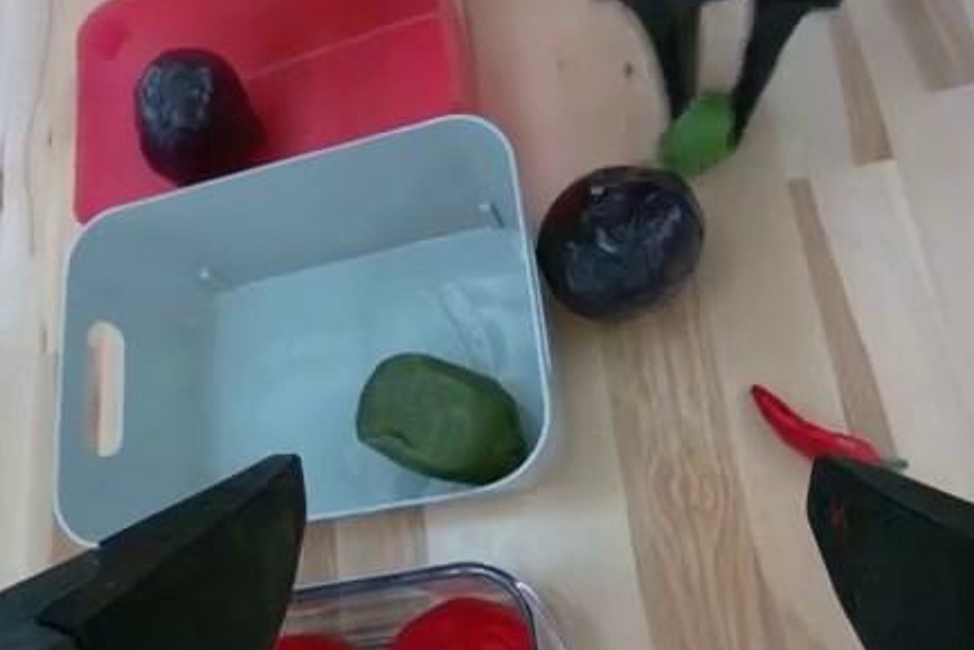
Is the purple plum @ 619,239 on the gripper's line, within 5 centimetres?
yep
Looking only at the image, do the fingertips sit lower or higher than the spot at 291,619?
higher
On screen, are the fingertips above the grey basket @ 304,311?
nope
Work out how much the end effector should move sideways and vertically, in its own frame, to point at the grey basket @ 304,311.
10.2 centimetres to the left / 4.2 centimetres down
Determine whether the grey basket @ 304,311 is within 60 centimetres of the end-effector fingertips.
yep
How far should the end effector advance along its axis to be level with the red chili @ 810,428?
15.8 centimetres
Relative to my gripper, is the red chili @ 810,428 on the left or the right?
right
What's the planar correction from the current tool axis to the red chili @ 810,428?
11.2 centimetres to the right / 6.2 centimetres down
